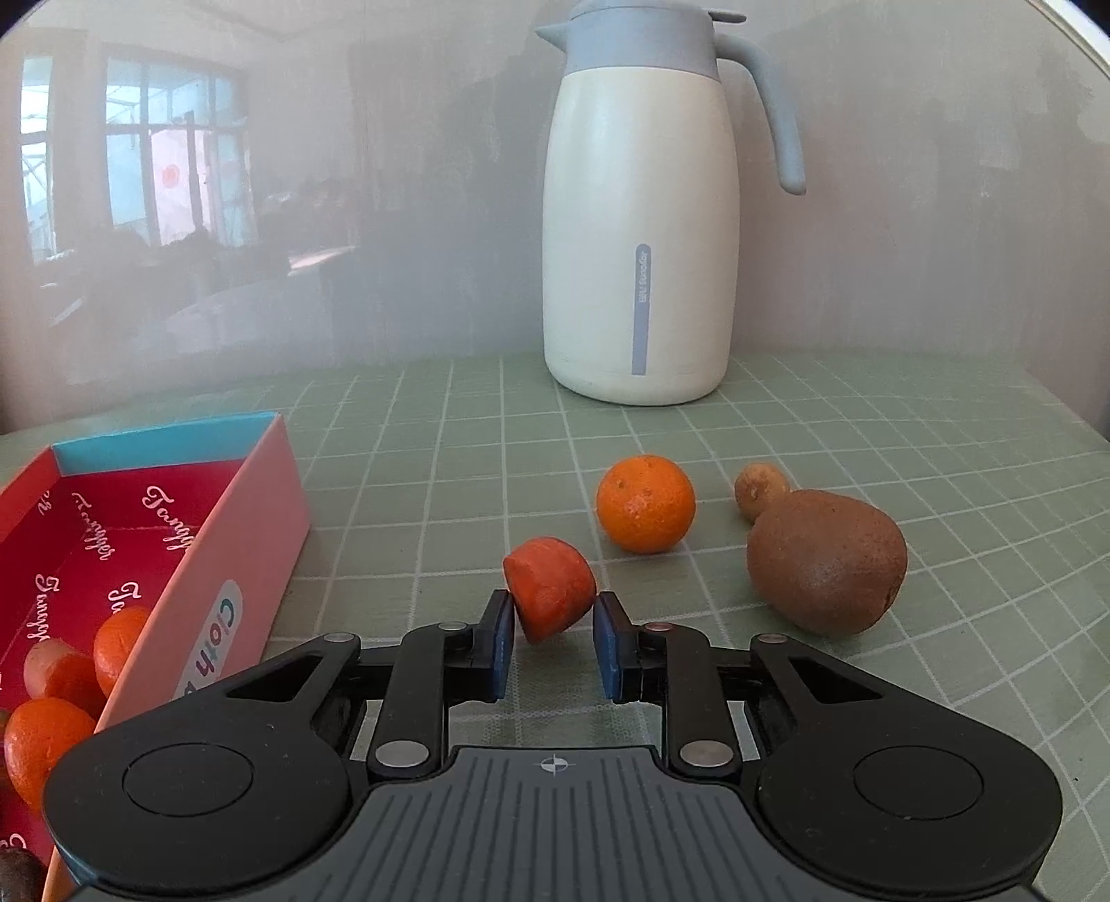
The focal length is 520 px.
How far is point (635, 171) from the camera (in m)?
0.24
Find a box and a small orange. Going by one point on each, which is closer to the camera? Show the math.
Box: pixel (186, 521), depth ≈ 21.0 cm
Small orange: pixel (645, 496), depth ≈ 18.5 cm
Compare the depths: 18.5 < 21.0
Closer to the camera: small orange
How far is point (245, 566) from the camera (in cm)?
15.0
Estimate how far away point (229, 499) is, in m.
0.14
